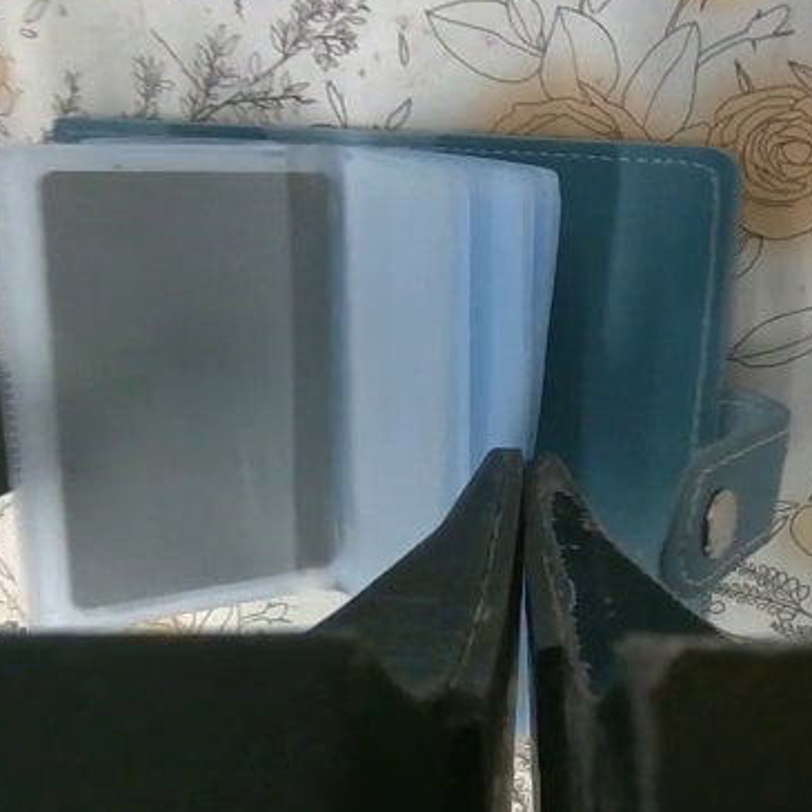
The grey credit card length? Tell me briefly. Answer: My estimate is 83 mm.
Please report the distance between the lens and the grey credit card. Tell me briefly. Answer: It's 180 mm away.
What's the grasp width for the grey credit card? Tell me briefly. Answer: Looks like 50 mm.
